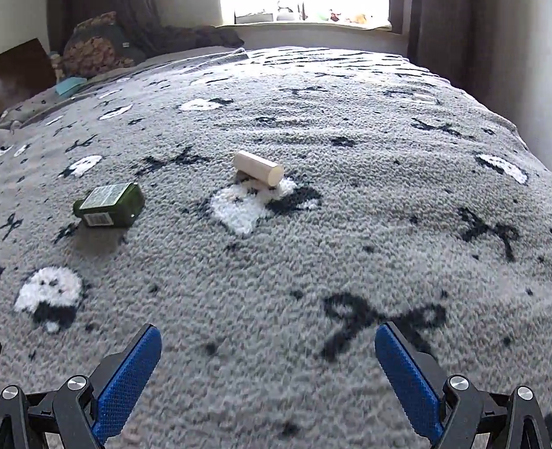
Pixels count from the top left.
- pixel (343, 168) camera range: 265 millimeters
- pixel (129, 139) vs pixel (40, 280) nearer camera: pixel (40, 280)
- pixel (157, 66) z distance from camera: 1020 millimeters
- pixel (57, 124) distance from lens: 586 millimeters
